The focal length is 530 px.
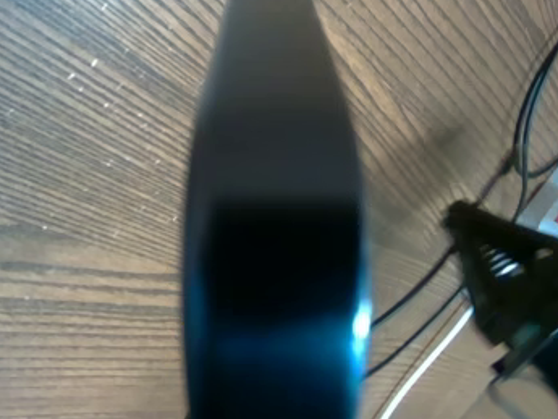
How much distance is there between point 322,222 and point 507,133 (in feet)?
1.516

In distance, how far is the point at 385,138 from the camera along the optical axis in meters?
0.360

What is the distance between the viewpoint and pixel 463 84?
38.1 centimetres

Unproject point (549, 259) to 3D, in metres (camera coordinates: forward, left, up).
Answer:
(0.318, -0.163, -0.030)

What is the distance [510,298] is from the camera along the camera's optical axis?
31.4 cm

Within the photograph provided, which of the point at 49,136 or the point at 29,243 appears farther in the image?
the point at 29,243

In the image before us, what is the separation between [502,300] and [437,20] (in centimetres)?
17.6

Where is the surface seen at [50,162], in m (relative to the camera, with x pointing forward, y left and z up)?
(0.226, 0.099, 0.020)

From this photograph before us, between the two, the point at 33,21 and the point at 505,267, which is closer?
the point at 33,21

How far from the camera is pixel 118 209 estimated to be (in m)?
0.260

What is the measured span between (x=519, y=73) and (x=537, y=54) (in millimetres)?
22

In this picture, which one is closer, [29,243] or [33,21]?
[33,21]

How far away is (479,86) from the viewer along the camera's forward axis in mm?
396

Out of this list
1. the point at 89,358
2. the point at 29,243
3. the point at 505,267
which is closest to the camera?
the point at 29,243

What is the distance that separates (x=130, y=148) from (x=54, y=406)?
0.170 metres

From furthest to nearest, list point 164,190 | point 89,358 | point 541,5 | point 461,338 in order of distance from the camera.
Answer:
point 461,338 → point 541,5 → point 89,358 → point 164,190

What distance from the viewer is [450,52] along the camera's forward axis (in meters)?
0.353

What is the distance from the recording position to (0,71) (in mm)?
196

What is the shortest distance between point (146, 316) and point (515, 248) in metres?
0.237

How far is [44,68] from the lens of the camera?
205mm

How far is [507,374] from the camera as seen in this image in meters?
0.331

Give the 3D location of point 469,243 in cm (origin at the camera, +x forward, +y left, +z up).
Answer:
(34.8, -12.6, -2.2)

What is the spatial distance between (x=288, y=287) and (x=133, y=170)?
222 millimetres
